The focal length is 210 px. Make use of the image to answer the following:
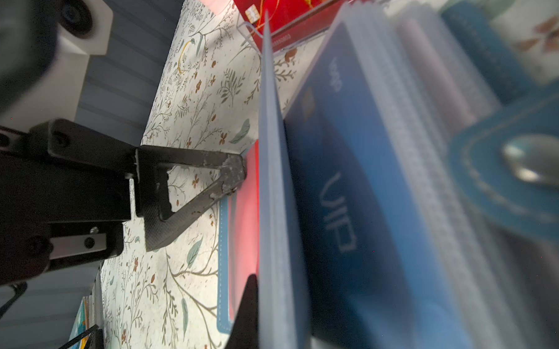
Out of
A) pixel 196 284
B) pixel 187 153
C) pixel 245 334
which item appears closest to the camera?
pixel 245 334

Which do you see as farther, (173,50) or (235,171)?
(173,50)

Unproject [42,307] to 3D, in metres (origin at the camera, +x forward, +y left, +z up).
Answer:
(0.428, 0.529, -0.279)

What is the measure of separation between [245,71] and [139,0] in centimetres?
53.0

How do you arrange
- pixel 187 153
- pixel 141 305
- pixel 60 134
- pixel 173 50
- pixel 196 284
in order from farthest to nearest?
pixel 173 50, pixel 141 305, pixel 196 284, pixel 187 153, pixel 60 134

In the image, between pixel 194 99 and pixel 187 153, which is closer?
pixel 187 153

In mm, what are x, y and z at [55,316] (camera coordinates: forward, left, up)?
(445, 516, -308)

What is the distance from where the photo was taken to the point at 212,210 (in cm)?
17.1

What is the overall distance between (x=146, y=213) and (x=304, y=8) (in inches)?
6.02

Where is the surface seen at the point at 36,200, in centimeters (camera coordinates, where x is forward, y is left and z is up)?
(8.2, 10.6, -1.1)

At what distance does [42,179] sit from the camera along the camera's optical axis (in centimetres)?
8.6

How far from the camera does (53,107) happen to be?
102mm

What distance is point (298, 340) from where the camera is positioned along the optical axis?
54 mm

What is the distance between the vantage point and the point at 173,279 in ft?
0.63

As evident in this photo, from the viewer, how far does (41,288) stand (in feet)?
1.39

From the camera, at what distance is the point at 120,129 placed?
18.84 inches

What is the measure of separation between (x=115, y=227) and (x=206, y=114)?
0.14 m

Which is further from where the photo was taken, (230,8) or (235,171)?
(230,8)

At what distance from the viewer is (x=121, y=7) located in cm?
45.3

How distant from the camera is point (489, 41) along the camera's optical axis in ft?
0.23

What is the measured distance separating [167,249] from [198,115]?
0.15 m

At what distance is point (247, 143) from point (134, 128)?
494mm

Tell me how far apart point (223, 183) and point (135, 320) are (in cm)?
23.3
